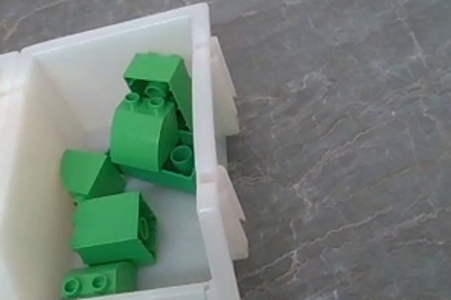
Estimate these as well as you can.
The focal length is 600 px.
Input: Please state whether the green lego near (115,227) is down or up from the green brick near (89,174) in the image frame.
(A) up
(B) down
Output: B
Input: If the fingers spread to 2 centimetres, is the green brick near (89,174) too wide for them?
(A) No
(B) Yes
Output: B
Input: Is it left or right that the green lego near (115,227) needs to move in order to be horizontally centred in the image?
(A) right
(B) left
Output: A
